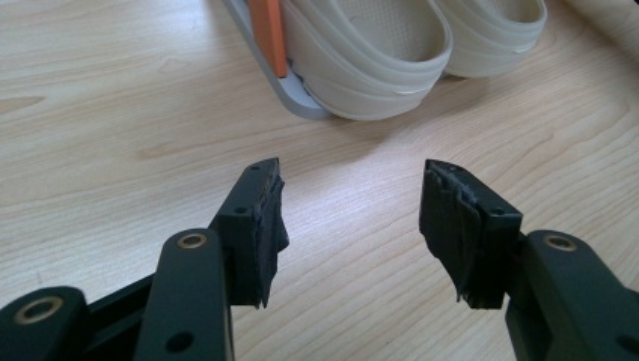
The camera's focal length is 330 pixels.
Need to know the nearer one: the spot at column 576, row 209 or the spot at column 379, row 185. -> The spot at column 379, row 185
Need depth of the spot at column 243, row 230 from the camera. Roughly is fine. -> 7 centimetres
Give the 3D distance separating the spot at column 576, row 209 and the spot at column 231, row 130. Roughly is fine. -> 26 centimetres
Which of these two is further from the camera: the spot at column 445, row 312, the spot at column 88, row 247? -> The spot at column 445, row 312
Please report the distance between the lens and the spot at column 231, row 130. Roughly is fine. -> 20 centimetres
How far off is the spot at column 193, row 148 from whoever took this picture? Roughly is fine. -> 19 centimetres
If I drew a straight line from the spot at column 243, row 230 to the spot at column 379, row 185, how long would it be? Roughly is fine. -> 15 centimetres
